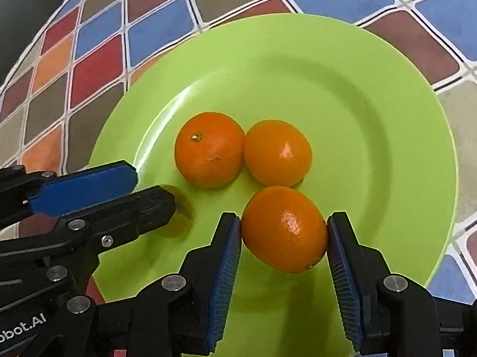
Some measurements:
Q1. How far should the jaws open to grab the orange @ x=282, y=228 in centimeters?
A1. around 3.3cm

Q2. What's farther from the viewpoint: the orange @ x=282, y=228 or the green plate @ x=374, y=124?
A2. the green plate

